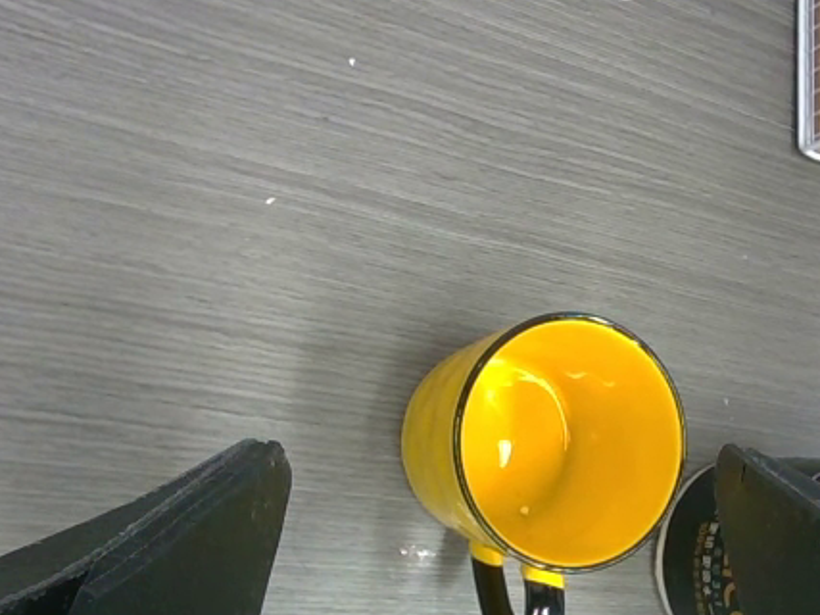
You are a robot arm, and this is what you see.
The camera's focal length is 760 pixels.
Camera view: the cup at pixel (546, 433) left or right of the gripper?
right
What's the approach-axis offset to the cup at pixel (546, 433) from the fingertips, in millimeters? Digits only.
113
